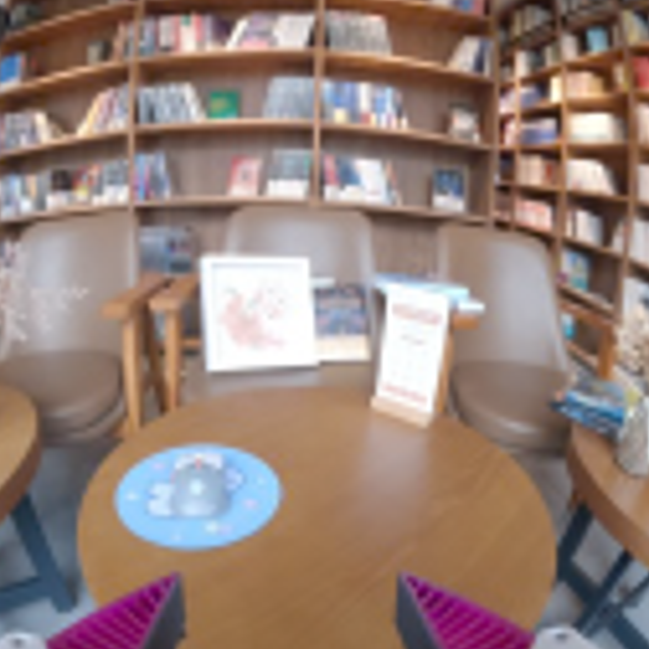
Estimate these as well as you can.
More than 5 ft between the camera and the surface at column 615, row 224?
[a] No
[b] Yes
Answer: [b]
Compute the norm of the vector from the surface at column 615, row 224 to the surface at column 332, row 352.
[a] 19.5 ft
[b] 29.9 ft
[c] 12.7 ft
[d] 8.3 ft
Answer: [d]
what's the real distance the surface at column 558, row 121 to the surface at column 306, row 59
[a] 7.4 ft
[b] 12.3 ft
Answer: [a]
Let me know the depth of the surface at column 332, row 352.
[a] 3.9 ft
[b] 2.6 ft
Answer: [a]
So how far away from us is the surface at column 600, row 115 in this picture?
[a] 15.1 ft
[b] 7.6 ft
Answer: [b]
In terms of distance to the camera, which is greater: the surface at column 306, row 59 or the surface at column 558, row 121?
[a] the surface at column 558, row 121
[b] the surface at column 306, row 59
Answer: [a]
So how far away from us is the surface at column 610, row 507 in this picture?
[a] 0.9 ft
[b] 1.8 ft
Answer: [b]
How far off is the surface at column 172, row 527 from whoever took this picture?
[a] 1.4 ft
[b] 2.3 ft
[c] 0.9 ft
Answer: [a]
